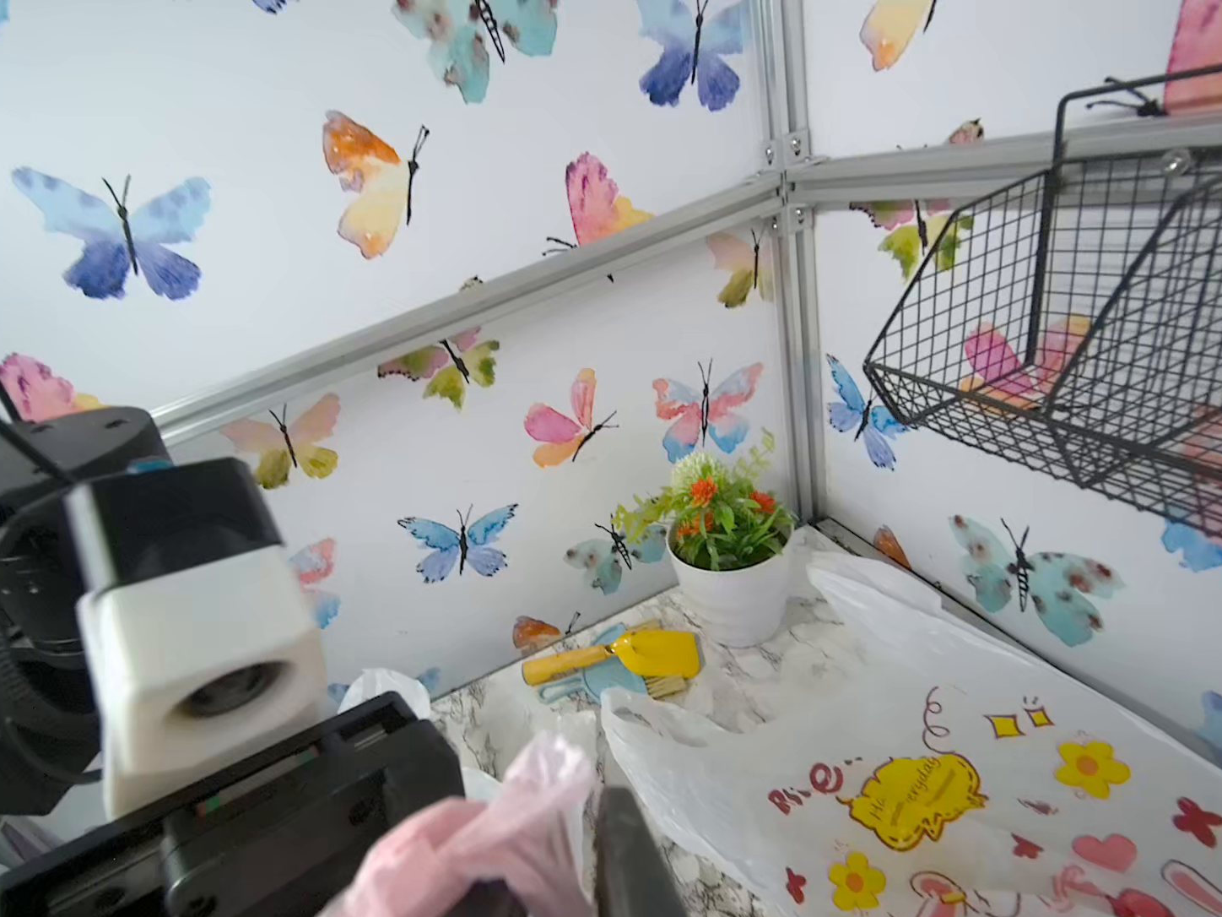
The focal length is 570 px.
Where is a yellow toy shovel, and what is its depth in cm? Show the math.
Pixel: (658, 652)
Edge pixels: (533, 659), (699, 651)
Size in pixels = √((699 − 533)² + (659 − 651)²) = 166 px
Physical size ≈ 18.7 cm
Depth = focal length × physical size ÷ size in pixels = 570 × 18.7 ÷ 166 = 64.2 cm
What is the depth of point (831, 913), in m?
0.362
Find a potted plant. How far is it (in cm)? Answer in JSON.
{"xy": [726, 522], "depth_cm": 51.9}
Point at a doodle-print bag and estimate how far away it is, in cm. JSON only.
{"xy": [991, 846], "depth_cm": 34.4}
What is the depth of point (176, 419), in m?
0.513
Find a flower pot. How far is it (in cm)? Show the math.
Pixel: (738, 599)
Edge pixels: (686, 599), (787, 598)
Size in pixels = √((787 − 686)² + (599 − 598)²) = 101 px
Physical size ≈ 10.1 cm
Depth = focal length × physical size ÷ size in pixels = 570 × 10.1 ÷ 101 = 57.0 cm
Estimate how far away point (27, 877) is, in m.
0.111
